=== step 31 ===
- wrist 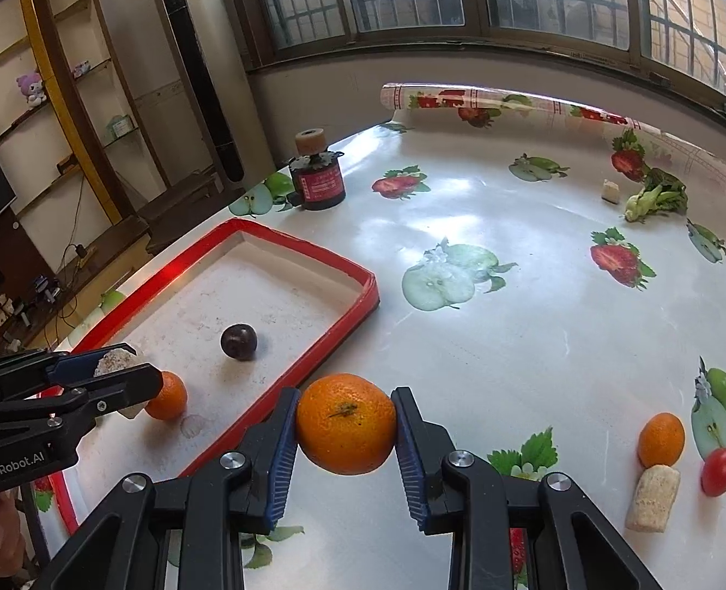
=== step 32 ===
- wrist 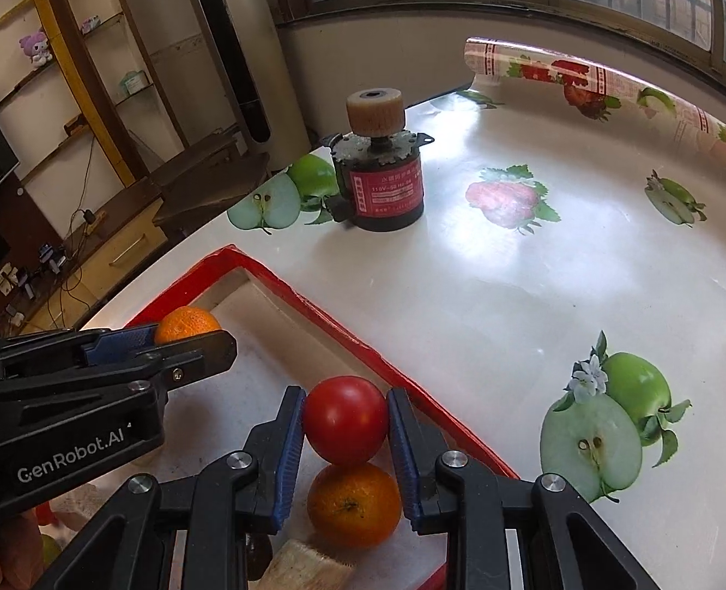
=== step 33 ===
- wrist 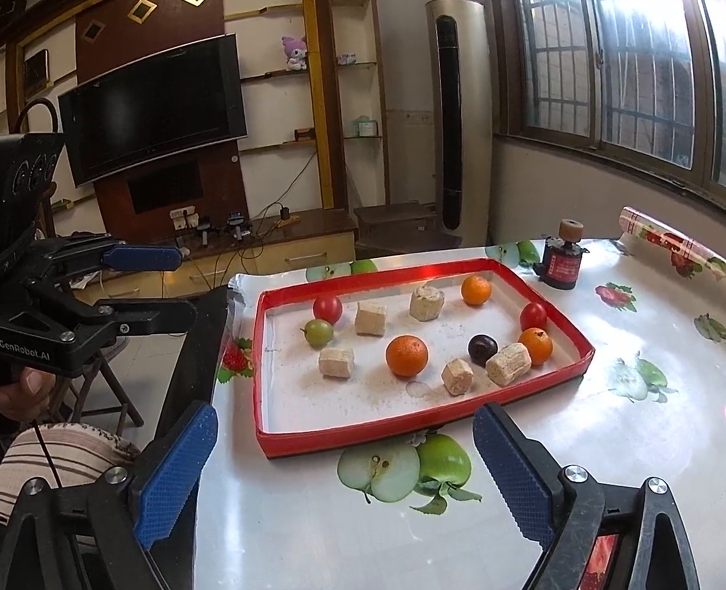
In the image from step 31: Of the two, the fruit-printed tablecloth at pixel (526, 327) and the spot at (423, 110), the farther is the spot at (423, 110).
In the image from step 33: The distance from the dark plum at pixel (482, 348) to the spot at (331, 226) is 171.5 centimetres.
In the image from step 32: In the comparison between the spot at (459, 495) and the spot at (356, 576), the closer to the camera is the spot at (459, 495).
